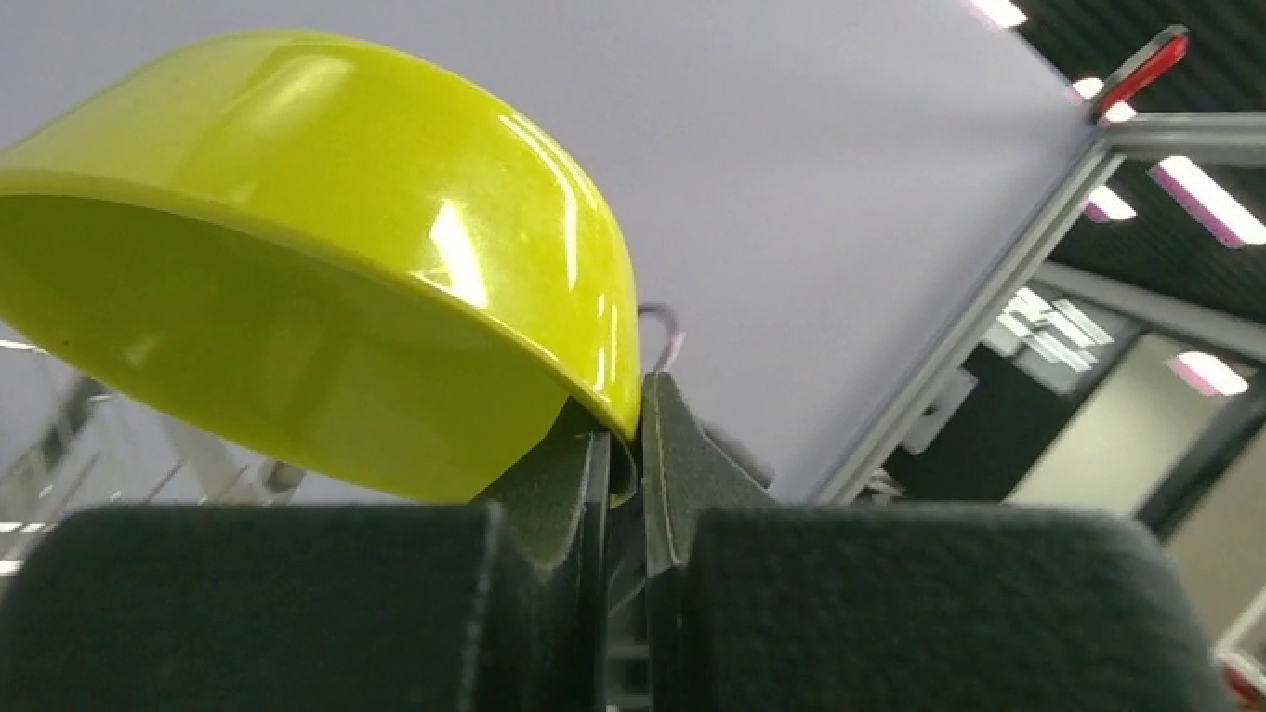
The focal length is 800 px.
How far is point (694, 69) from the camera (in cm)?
75.4
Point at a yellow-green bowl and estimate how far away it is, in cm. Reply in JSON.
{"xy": [294, 238], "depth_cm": 8.8}
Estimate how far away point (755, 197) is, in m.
0.789
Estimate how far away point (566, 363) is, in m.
0.102
